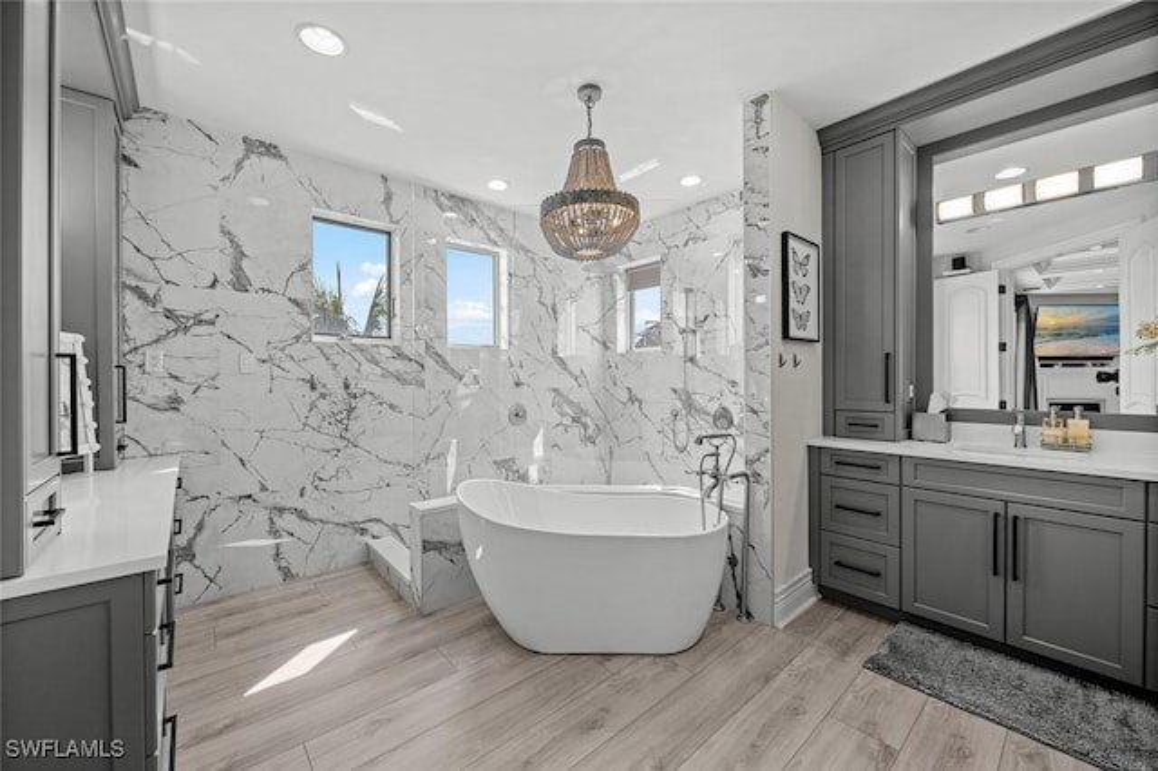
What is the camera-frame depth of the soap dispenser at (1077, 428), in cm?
243.6
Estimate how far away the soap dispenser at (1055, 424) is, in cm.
251.4
